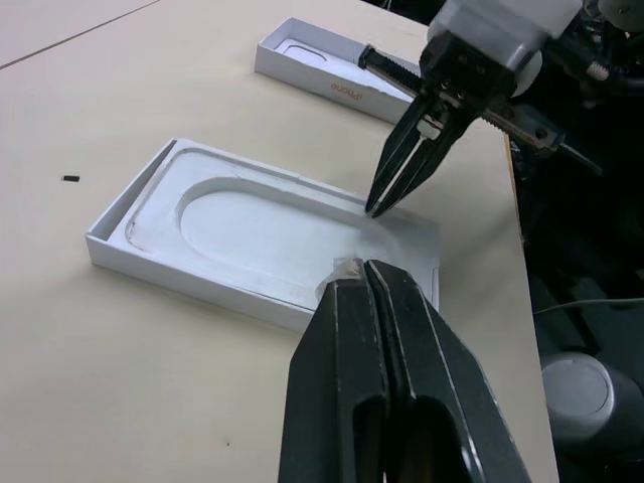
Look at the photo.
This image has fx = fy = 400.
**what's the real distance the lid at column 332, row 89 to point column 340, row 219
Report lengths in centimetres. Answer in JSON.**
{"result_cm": 17}

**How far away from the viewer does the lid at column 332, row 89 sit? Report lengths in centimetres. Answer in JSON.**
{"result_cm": 36}

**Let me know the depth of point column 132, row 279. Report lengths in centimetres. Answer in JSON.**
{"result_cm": 19}

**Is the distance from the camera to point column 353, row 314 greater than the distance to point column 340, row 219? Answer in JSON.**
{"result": false}

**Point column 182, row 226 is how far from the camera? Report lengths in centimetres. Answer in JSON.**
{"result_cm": 21}

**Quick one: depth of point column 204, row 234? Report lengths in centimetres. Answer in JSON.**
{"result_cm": 21}

